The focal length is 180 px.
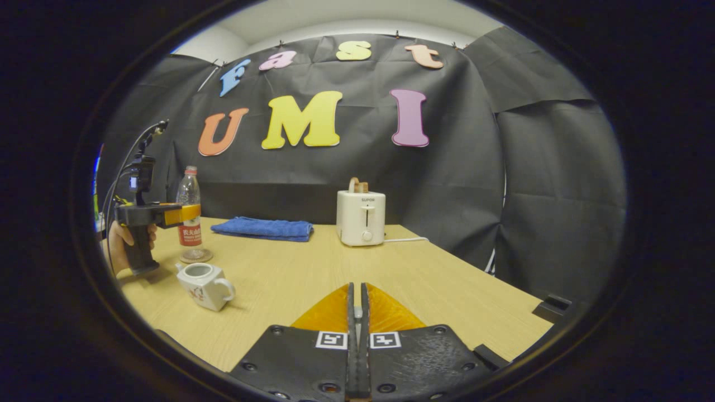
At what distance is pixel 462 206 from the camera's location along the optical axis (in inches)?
27.84

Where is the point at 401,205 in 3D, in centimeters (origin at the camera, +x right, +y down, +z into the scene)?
(20.2, -6.0, 76.8)

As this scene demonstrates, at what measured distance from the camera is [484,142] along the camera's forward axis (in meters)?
0.628

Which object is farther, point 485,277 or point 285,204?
point 285,204

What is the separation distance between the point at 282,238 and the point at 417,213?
1.787ft

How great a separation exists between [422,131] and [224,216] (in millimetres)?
1046

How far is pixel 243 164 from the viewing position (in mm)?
740

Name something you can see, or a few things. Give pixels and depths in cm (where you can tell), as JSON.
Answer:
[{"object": "small white teapot", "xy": [204, 285]}, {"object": "folded blue cloth", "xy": [262, 228], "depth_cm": 56.9}, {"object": "table", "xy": [447, 290], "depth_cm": 26.4}, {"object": "white toaster", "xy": [361, 218], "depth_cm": 50.3}]

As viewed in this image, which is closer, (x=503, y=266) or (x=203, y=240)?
(x=203, y=240)

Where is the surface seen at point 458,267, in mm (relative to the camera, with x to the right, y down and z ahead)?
(237, 127, 358)

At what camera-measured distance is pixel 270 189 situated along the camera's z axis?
0.755m

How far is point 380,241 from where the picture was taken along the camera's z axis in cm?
53.2

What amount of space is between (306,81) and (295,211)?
76.7 cm

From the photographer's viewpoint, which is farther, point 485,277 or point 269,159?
point 269,159

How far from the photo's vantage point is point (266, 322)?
0.177m

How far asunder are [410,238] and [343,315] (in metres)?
0.539

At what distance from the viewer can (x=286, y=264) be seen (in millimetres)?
377

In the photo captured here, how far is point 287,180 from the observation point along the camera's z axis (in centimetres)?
74.7
